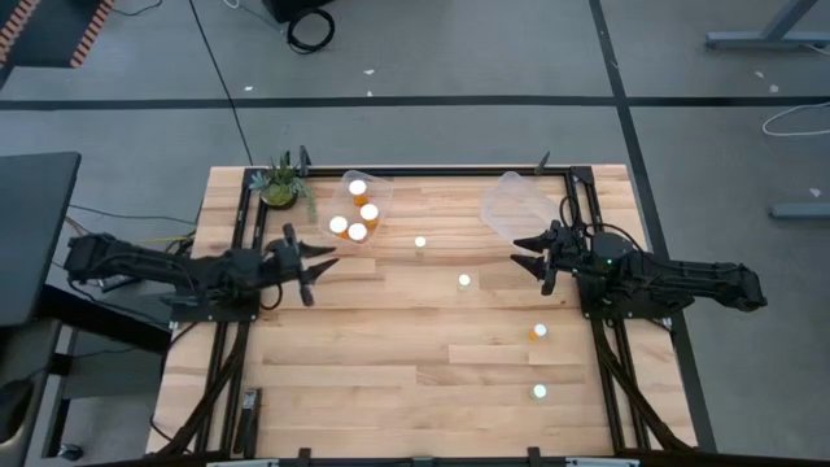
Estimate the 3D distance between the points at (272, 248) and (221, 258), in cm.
9.7
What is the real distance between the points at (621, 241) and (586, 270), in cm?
10.2
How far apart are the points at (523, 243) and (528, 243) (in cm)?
1.1
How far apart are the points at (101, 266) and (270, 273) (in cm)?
30.7
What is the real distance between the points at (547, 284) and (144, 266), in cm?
79.7
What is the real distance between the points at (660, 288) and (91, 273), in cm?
116.3
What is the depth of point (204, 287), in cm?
85.1
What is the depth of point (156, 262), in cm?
80.7
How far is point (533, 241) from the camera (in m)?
0.939
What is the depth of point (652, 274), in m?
0.843
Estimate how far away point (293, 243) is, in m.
0.912
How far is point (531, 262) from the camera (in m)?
0.895
